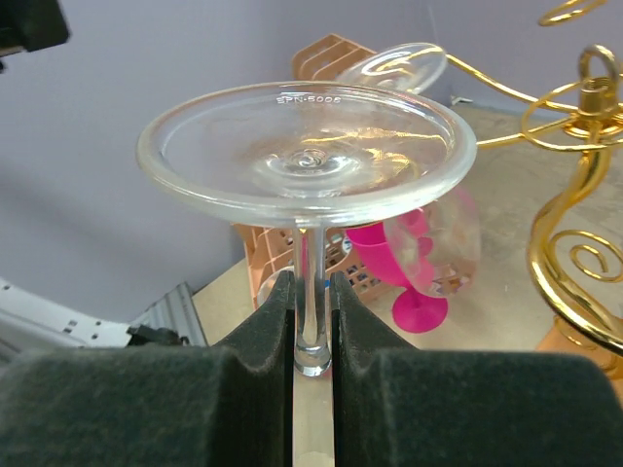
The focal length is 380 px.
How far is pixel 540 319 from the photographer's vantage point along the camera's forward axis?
1.412 feet

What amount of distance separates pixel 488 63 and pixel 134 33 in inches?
25.51

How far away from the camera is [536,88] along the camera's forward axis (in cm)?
69.5

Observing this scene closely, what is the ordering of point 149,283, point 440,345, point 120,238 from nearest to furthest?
1. point 440,345
2. point 120,238
3. point 149,283

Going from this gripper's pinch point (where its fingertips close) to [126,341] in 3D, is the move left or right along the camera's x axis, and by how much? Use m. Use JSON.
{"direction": "left", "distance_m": 0.230}

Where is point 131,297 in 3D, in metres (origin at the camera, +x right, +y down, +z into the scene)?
(-0.377, 0.119, 0.770)

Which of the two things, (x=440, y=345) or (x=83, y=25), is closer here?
(x=440, y=345)

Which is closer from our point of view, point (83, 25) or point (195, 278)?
point (83, 25)

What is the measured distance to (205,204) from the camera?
6.4cm

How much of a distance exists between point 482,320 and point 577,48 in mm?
468

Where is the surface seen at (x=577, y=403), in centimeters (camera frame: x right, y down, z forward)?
(2.2, 1.4, 3.2)

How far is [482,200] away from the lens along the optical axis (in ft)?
1.979

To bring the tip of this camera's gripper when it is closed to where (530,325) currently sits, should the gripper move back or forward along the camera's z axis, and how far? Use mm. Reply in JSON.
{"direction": "forward", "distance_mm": 281}

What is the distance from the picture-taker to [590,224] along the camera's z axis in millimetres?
490

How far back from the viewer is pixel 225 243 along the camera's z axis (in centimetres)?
81.1

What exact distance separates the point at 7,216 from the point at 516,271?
0.779 m

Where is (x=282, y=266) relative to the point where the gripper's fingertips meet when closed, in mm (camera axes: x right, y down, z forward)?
(-52, 25, 425)

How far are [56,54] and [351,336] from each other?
0.687 meters

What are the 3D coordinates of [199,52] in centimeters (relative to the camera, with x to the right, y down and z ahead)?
(-20.1, -31.6, 64.1)

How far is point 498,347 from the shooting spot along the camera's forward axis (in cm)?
42.9

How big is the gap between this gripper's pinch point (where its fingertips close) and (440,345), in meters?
0.364

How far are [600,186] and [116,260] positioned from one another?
81.1 cm

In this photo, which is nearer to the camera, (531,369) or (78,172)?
(531,369)

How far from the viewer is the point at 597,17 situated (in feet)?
1.780

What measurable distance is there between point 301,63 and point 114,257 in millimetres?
495

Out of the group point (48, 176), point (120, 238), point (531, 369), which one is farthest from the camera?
point (120, 238)

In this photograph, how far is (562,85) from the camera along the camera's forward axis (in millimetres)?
649
